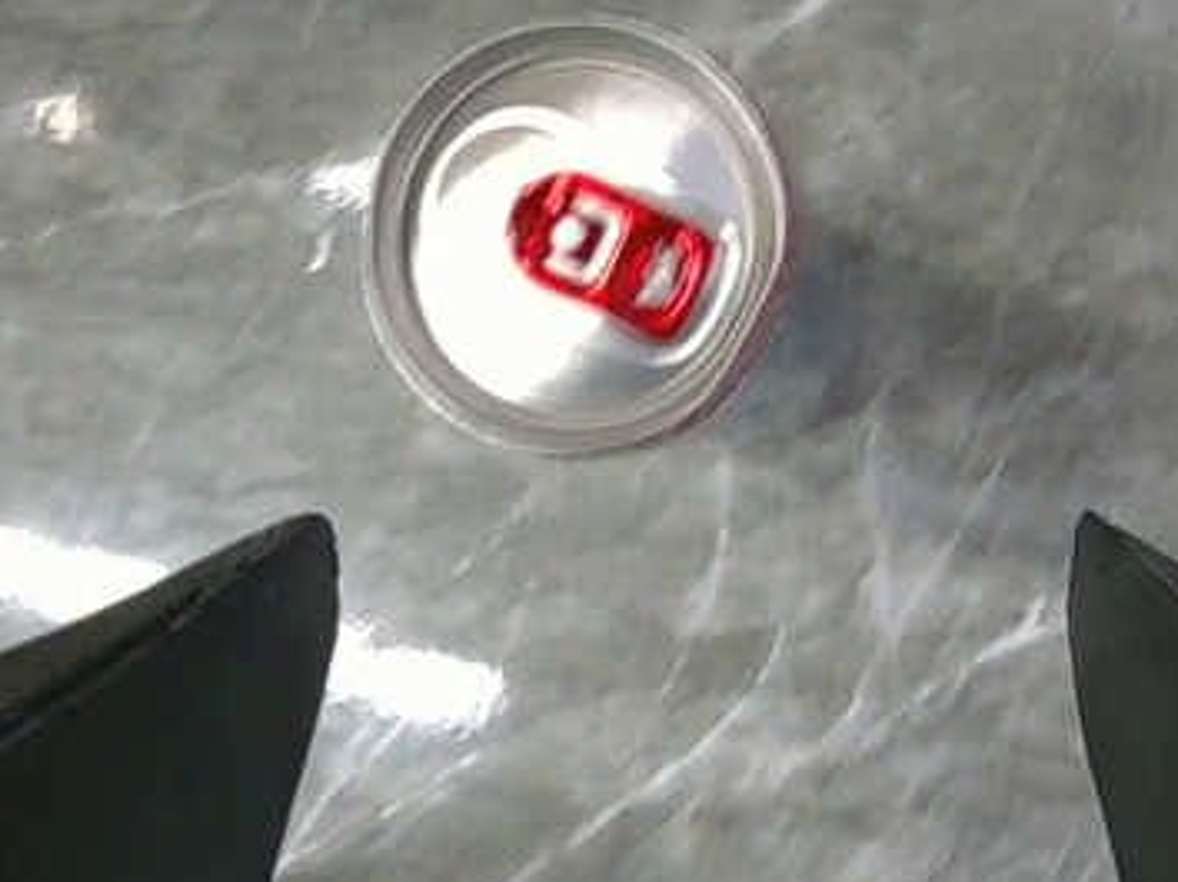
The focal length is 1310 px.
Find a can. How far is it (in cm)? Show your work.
Position in the image: (587, 231)
Opposite edges: (580, 18), (580, 450)
Size in the image = 450 - 18 = 432 px
True size ≈ 5.1 cm
Depth = focal length · true size / size in the image = 1310 · 5.1 / 432 = 15.5 cm
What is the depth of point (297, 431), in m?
0.30
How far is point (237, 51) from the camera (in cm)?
30.7
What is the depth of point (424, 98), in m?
0.16
